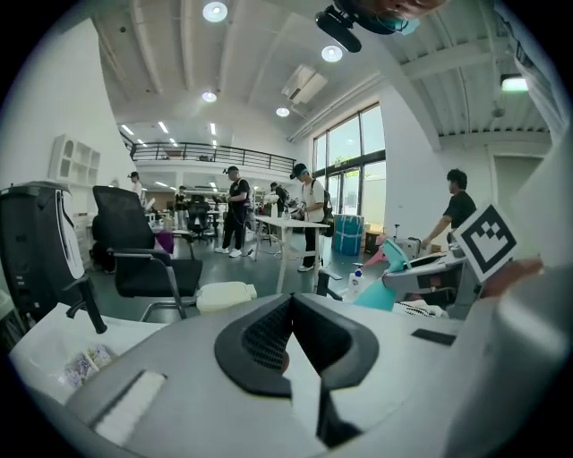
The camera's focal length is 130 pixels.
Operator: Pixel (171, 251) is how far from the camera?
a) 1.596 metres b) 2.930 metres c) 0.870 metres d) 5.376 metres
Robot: c)
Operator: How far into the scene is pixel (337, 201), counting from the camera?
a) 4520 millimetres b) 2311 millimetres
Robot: a)
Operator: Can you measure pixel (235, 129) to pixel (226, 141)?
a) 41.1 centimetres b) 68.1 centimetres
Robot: b)
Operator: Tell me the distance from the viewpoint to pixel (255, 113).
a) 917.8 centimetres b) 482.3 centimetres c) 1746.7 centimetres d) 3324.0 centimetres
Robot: b)
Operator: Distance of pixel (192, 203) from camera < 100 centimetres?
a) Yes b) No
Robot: b)
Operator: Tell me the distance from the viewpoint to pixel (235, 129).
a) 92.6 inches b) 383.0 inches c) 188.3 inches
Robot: c)
